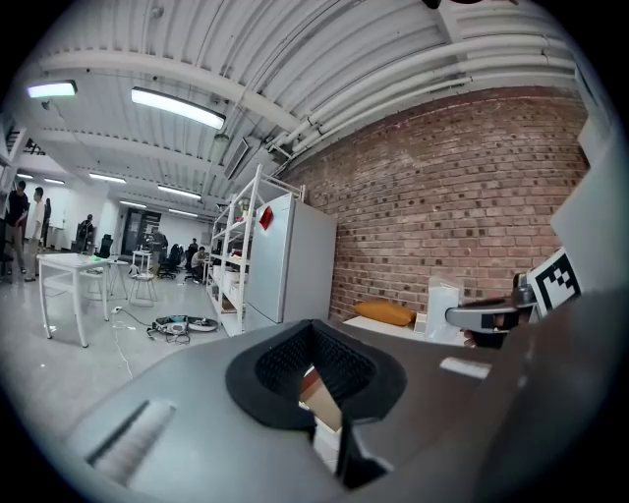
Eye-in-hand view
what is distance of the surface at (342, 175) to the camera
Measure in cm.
141.7 cm

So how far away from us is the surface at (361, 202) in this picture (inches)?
48.3 in

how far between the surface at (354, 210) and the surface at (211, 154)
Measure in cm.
292.5 cm

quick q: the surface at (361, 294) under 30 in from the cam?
nope

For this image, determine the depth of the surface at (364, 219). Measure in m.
1.190 m

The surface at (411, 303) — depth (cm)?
84.9 cm

